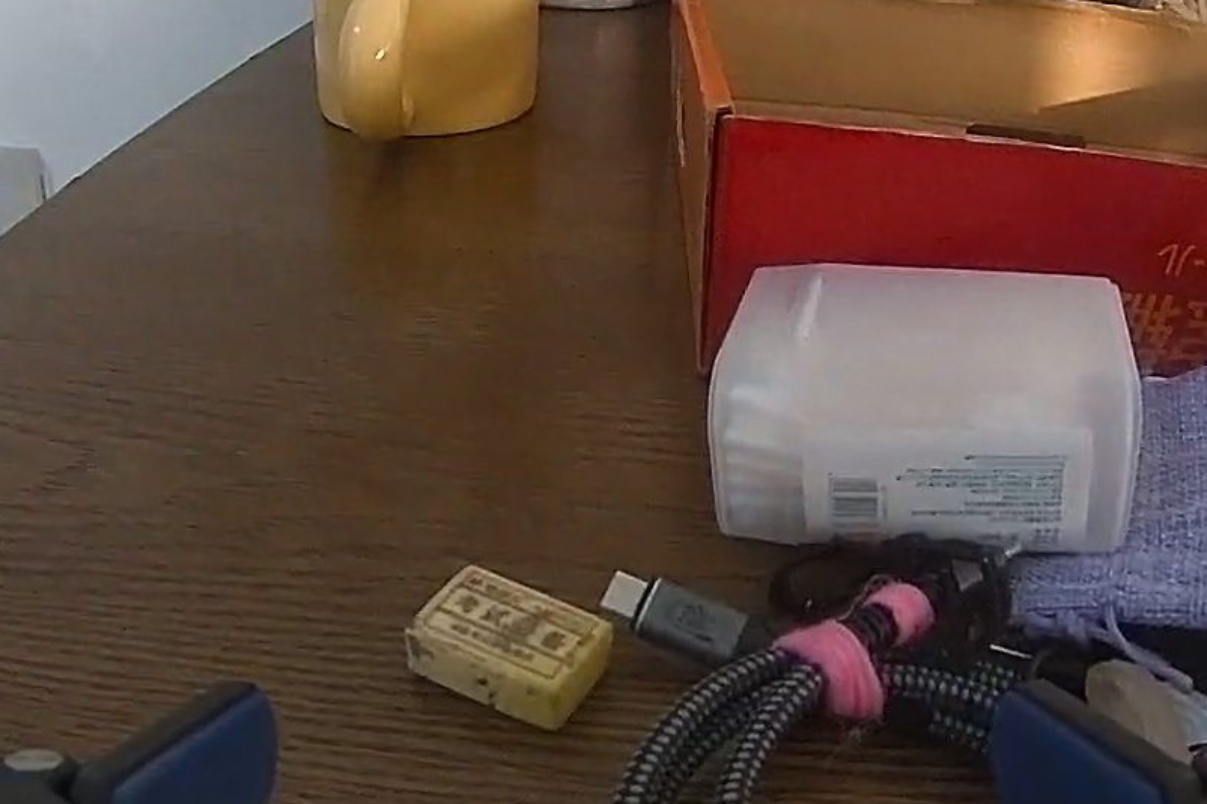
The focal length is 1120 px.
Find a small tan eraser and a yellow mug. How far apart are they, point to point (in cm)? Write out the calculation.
Small tan eraser: pixel (489, 636), depth ≈ 19.4 cm
Yellow mug: pixel (422, 3), depth ≈ 40.7 cm
Offset in the image plane ≈ 20.5 cm
Depth offset = 40.7 − 19.4 = 21.3 cm
Total distance = √(offset in the image plane² + depth offset²) = √(20.5² + 21.3²) = 29.6 cm
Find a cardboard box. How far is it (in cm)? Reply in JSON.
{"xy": [924, 154], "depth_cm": 25.0}
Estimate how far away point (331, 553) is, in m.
0.23
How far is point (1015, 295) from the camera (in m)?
0.23
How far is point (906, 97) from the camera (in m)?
0.47
